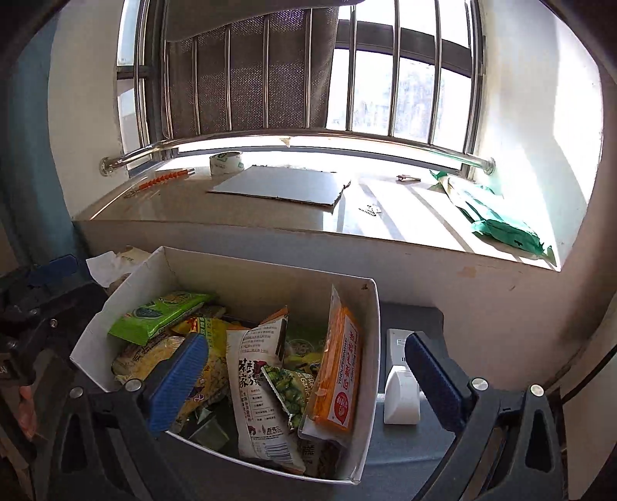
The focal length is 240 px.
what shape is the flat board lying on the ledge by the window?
roughly rectangular
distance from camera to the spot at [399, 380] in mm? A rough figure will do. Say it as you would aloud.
Two hundred forty-nine millimetres.
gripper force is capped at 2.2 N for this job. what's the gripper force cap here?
the gripper force is capped at 2.2 N.
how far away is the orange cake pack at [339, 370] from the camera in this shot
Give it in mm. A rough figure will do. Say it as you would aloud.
One hundred ninety millimetres.
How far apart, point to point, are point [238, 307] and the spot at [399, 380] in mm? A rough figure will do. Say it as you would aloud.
Two hundred thirty-five millimetres.
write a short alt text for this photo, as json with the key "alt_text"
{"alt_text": "a white box of packaged snacks below a sunlit window with metal bars, with robot grippers at the edges"}
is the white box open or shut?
open
